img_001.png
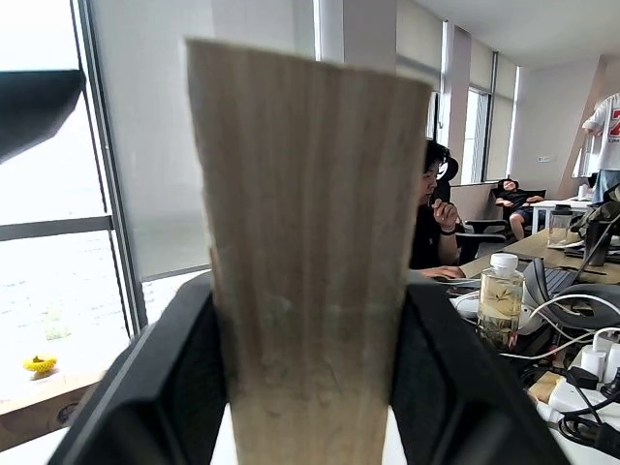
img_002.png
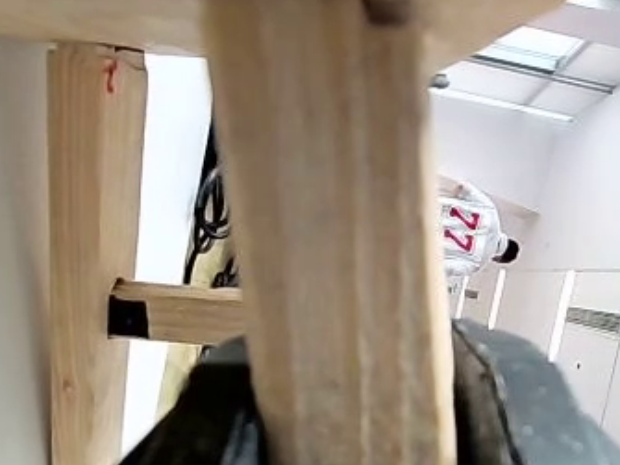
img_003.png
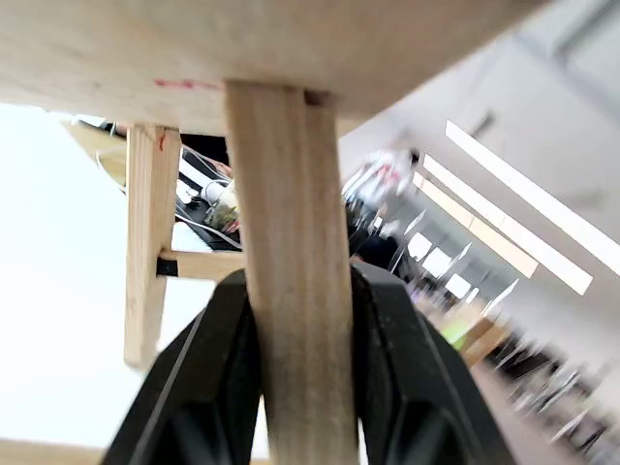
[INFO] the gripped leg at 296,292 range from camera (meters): 0.07
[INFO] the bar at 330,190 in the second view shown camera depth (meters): 0.06
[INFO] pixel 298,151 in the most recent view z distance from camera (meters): 0.06
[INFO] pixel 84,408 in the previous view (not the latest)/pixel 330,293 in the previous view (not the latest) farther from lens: pixel 84,408 in the previous view (not the latest)
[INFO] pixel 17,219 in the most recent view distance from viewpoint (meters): 0.32
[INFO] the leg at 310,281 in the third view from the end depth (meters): 0.07
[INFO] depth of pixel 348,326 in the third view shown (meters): 0.07
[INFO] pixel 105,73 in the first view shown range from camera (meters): 1.16
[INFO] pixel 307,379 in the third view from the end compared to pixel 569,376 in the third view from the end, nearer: pixel 307,379 in the third view from the end
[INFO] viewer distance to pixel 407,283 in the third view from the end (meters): 0.07
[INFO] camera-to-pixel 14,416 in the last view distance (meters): 0.19
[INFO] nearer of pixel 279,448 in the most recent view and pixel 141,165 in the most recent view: pixel 279,448 in the most recent view
